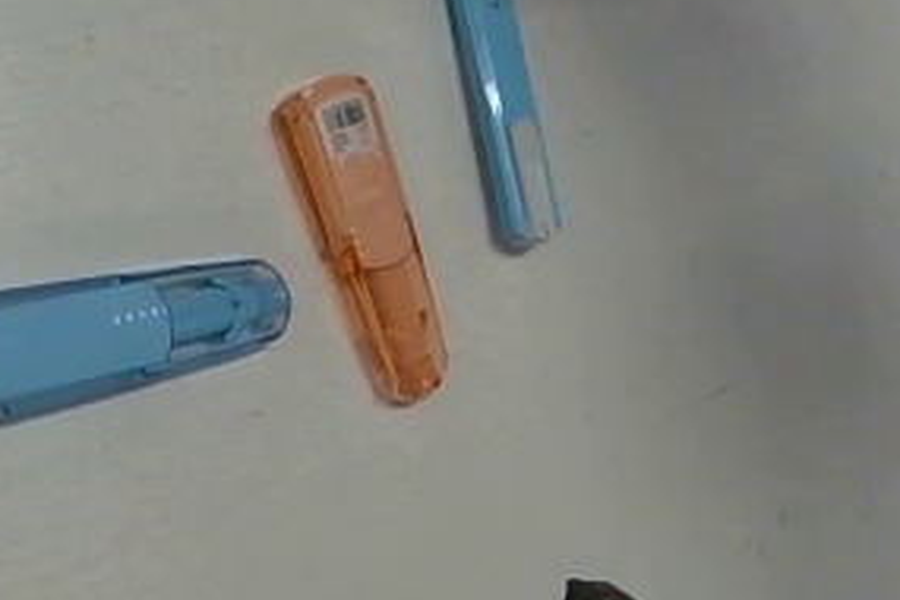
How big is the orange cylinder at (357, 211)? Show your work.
Real span: about 8.5 cm
Edges: (315, 84), (420, 399)
Span in the image = sqrt((420 - 315)^2 + (399 - 84)^2) = 332 px
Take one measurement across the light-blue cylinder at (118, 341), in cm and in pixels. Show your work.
Real span: about 2.7 cm
Edges: (102, 275), (131, 391)
Span in the image = sqrt((131 - 102)^2 + (391 - 275)^2) = 120 px
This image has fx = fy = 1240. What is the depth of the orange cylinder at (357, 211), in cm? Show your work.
Depth = focal length * real span / span in the image = 1240 * 8.5 / 332 = 31.7 cm
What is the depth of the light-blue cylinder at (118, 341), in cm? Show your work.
Depth = focal length * real span / span in the image = 1240 * 2.7 / 120 = 27.9 cm
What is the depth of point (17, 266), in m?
0.278
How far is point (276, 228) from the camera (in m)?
0.315
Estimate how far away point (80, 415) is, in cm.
28.6
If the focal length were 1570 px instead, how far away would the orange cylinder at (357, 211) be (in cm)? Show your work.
Depth = focal length * real span / span in the image = 1570 * 8.5 / 332 = 40.2 cm
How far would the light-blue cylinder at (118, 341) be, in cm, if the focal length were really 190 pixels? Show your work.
Depth = focal length * real span / span in the image = 190 * 2.7 / 120 = 4.3 cm
